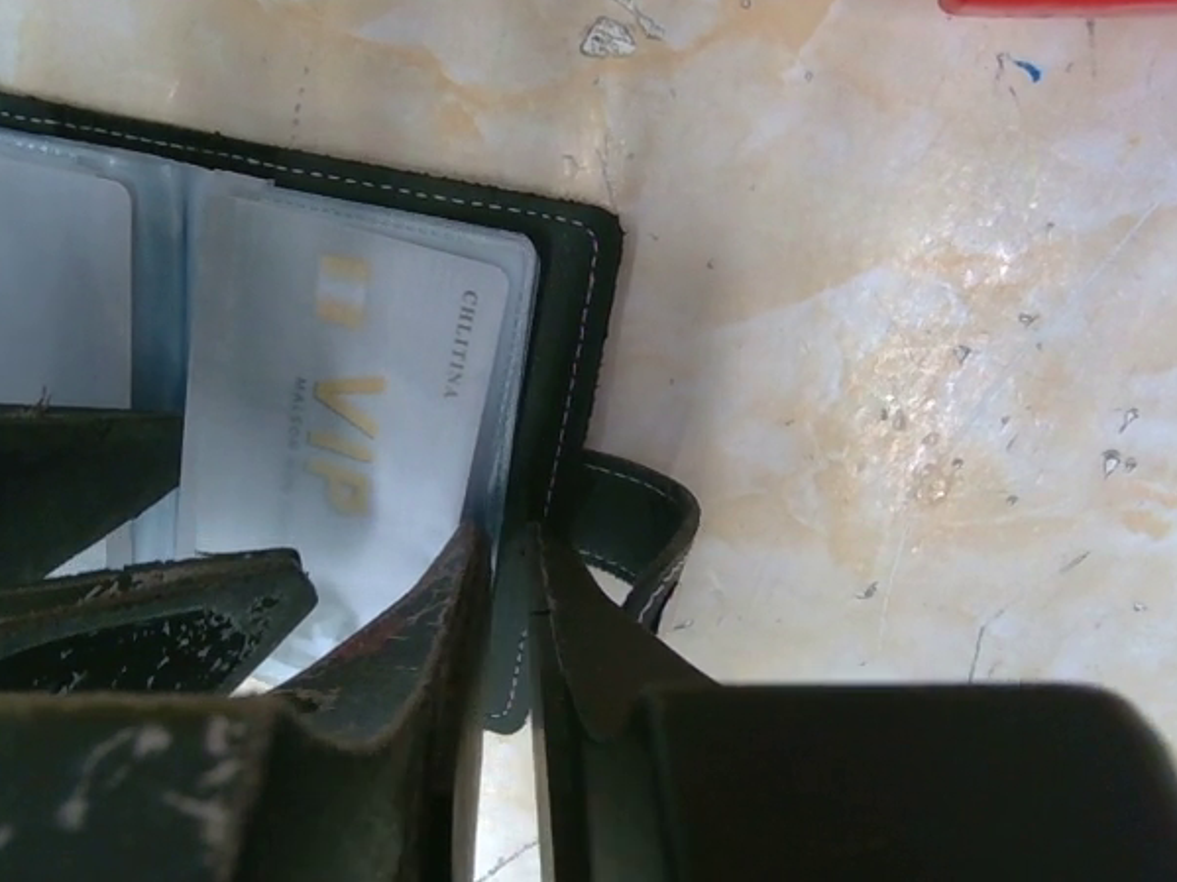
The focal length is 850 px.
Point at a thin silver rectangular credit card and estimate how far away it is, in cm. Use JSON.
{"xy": [344, 315], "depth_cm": 14.1}
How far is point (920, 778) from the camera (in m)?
0.032
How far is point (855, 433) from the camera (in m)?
0.139
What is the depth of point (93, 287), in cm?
15.0
